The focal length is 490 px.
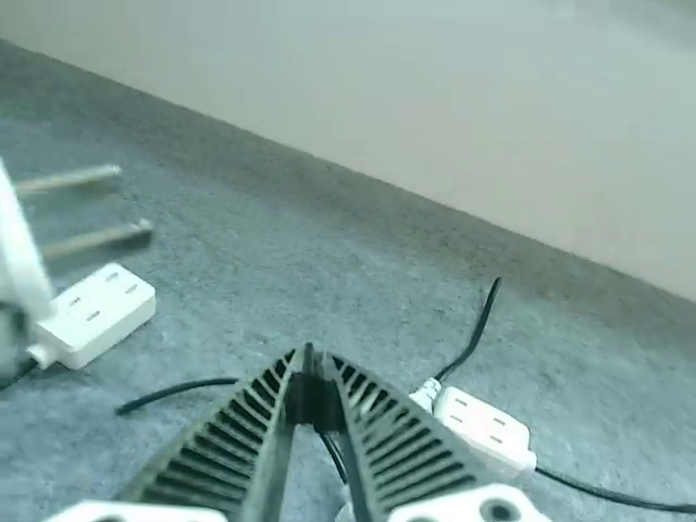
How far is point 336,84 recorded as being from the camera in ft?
1.381

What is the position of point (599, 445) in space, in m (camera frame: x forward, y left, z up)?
(0.299, -0.145, -0.112)

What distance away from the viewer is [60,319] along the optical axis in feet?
0.696

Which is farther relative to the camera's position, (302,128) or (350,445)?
(302,128)

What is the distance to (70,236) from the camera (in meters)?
0.271

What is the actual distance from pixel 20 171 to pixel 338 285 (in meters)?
0.204

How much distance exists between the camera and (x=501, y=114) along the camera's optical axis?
41.3cm

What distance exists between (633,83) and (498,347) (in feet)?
0.768

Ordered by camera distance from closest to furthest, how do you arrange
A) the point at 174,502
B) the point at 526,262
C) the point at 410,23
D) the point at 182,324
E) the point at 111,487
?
the point at 174,502, the point at 111,487, the point at 182,324, the point at 410,23, the point at 526,262

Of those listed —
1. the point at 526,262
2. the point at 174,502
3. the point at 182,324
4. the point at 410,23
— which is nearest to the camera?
the point at 174,502

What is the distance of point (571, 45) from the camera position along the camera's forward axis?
1.220 feet

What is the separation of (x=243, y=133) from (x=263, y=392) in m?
0.354

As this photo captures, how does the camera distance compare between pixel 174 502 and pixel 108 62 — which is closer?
pixel 174 502

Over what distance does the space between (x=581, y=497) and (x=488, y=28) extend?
0.324 m

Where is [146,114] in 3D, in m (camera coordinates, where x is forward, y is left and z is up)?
(0.388, 0.169, 0.116)

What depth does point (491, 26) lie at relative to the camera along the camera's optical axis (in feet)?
1.224

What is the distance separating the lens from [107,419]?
20.7 cm

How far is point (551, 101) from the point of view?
1.313 ft

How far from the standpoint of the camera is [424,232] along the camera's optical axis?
407 mm

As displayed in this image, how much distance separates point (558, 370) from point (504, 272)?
0.315 ft

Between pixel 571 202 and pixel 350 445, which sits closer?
pixel 350 445

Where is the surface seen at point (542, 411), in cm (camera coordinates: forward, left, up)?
(30.2, -11.1, -9.2)

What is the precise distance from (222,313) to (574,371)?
241mm
